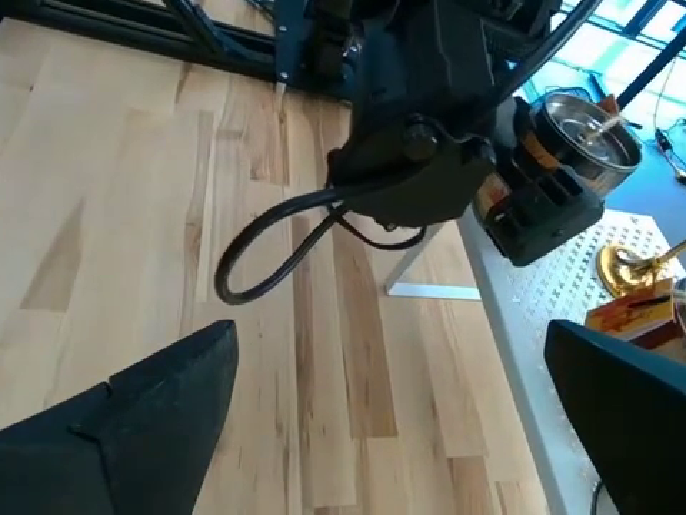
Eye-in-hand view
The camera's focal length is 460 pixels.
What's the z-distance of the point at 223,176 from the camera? 19.4 inches
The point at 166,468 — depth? 2.9 inches
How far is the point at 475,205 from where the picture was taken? 10.8 inches
